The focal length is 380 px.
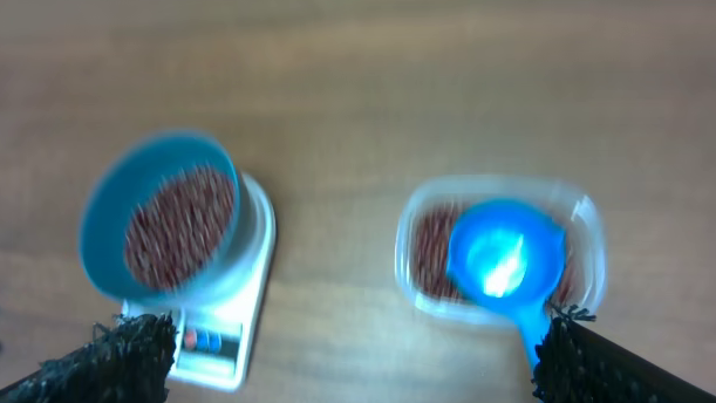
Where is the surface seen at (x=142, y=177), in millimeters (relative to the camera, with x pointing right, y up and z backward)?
(-230, 26, -406)

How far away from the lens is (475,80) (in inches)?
17.66

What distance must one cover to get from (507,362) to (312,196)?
0.852 ft

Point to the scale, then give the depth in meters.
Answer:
(253, 279), 0.395 meters

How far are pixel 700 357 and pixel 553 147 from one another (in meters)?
0.220

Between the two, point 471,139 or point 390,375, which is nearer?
point 390,375

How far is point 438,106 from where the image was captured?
0.447 metres

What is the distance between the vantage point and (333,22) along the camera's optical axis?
0.529 m

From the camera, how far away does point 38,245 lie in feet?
1.640

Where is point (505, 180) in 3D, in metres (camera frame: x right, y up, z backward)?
(0.156, 0.022, -0.398)

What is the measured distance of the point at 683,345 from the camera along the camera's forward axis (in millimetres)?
315

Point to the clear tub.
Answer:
[413, 263]

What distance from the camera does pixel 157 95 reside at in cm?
55.3

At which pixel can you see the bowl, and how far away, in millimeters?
[107, 216], 386 millimeters

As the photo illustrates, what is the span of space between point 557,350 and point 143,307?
430 mm

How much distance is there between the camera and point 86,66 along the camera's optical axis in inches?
24.10

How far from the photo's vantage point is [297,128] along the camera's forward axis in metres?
0.478

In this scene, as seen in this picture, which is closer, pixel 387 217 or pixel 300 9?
pixel 387 217

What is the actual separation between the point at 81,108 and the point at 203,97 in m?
0.211

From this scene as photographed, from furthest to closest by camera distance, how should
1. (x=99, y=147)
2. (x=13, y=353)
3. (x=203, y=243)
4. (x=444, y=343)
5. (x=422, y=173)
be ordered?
(x=99, y=147)
(x=13, y=353)
(x=422, y=173)
(x=203, y=243)
(x=444, y=343)
